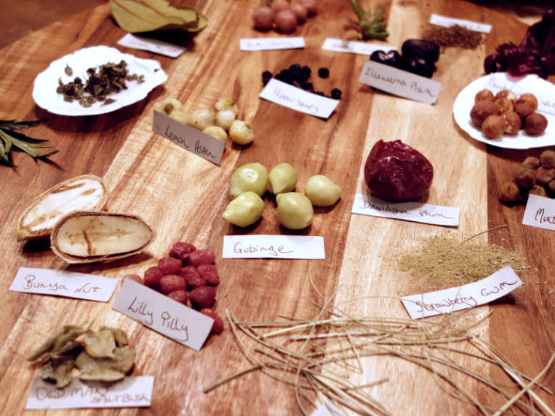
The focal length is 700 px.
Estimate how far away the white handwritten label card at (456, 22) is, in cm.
59.2
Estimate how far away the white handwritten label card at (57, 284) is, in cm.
38.2
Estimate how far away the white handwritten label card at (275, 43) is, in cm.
56.8
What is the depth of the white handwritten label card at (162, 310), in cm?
36.2
